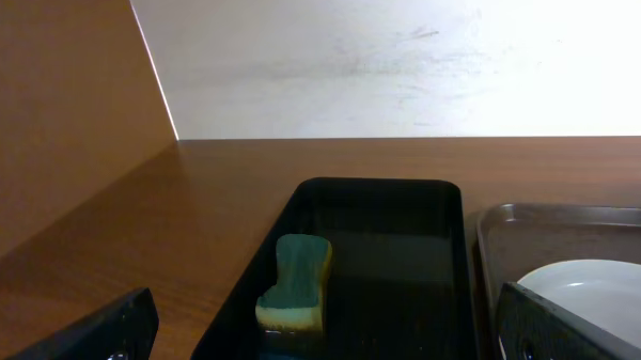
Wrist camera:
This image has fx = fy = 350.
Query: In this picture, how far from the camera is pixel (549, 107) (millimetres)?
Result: 521 millimetres
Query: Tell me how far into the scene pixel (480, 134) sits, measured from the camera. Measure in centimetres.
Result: 56.9 centimetres
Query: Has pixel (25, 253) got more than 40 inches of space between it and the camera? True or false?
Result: False
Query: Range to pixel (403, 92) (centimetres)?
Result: 56.7 centimetres
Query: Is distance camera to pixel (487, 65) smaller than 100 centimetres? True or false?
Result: True
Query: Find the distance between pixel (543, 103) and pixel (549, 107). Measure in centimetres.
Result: 1.2 centimetres
